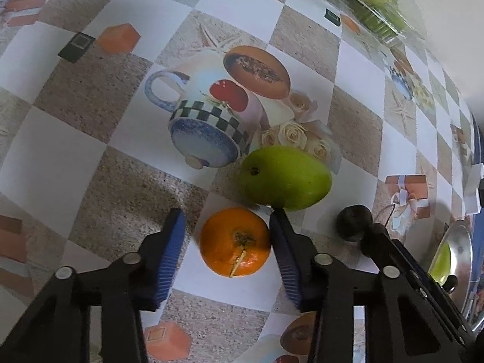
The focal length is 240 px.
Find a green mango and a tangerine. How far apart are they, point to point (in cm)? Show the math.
Green mango: pixel (286, 177), depth ≈ 11.4 cm
Tangerine: pixel (235, 243), depth ≈ 10.1 cm
Difference in the image plane ≈ 3.9 cm
Depth difference = 11.4 - 10.1 = 1.3 cm
Straight-line distance = √(difference in the image plane² + depth difference²) = √(3.9² + 1.3²) = 4.1 cm
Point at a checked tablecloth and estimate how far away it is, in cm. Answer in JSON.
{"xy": [105, 96], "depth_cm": 13.0}
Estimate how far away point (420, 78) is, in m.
0.243
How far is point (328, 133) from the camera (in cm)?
16.6
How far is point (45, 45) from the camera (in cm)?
12.4
